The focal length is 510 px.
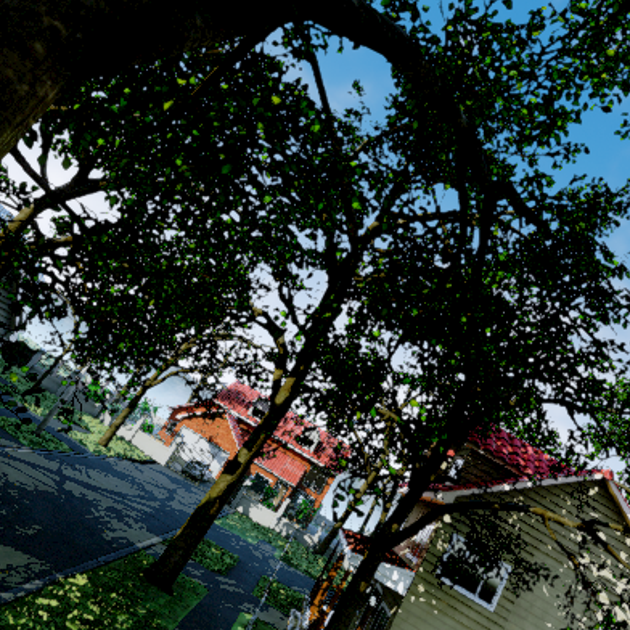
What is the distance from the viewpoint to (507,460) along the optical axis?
16.4m

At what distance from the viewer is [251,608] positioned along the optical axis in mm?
18054

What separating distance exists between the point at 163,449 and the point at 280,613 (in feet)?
77.4

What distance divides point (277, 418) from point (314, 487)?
39.0 metres

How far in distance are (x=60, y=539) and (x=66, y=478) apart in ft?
23.1

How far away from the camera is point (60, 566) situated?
44.3ft

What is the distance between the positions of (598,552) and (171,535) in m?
16.3

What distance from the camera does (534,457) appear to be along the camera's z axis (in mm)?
17172

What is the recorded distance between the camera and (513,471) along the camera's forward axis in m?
16.3

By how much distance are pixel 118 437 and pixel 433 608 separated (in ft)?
98.5

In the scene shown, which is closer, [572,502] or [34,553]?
[34,553]

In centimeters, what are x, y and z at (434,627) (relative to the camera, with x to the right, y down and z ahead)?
(359, 924, 1474)

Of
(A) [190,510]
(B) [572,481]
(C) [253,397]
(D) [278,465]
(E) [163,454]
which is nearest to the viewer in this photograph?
(B) [572,481]

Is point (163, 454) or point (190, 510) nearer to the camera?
point (190, 510)

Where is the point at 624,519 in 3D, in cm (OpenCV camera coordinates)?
(994, 657, 1549)

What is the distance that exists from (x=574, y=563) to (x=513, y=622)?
6.64 meters

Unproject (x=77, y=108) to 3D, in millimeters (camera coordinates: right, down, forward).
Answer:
(-3302, -2910, 7670)

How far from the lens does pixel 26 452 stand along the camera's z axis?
22157 millimetres

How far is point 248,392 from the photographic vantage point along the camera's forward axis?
58994 mm

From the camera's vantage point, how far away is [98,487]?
905 inches

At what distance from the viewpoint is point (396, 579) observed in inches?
597

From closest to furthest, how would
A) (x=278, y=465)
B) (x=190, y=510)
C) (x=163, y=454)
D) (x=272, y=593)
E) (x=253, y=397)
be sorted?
(x=272, y=593), (x=190, y=510), (x=163, y=454), (x=278, y=465), (x=253, y=397)

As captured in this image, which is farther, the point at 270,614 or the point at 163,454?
the point at 163,454
